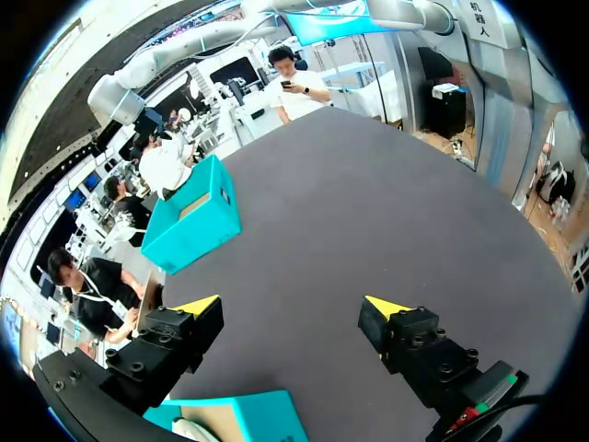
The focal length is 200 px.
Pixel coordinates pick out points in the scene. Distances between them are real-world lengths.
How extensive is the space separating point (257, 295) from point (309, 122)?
0.85 metres

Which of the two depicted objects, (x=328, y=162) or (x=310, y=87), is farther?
(x=310, y=87)

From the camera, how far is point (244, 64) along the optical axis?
481.6cm

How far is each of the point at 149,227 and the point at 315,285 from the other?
22.22 inches

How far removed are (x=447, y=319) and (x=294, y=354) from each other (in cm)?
26.8

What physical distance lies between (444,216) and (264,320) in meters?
0.43

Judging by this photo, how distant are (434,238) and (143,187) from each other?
264.2 cm

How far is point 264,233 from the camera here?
0.49m

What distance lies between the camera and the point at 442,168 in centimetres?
39.5

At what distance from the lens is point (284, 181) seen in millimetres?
609

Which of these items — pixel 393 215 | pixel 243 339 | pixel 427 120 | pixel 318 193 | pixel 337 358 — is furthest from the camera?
pixel 427 120

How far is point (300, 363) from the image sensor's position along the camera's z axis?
0.27m

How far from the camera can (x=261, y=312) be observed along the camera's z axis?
358mm

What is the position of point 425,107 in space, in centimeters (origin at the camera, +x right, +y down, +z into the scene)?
(140.2, -124.7, 140.7)

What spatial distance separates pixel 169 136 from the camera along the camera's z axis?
0.48m

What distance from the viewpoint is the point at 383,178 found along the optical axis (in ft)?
1.51

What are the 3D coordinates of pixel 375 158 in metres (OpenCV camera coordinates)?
(0.247, -0.197, 0.516)

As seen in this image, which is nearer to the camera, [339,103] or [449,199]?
[449,199]

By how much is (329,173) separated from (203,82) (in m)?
7.24

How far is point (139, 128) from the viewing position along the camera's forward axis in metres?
0.40

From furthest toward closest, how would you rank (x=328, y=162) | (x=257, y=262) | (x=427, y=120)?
(x=427, y=120)
(x=328, y=162)
(x=257, y=262)

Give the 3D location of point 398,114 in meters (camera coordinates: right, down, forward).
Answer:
(1.162, -1.212, 1.643)

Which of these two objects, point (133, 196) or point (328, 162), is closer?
point (328, 162)
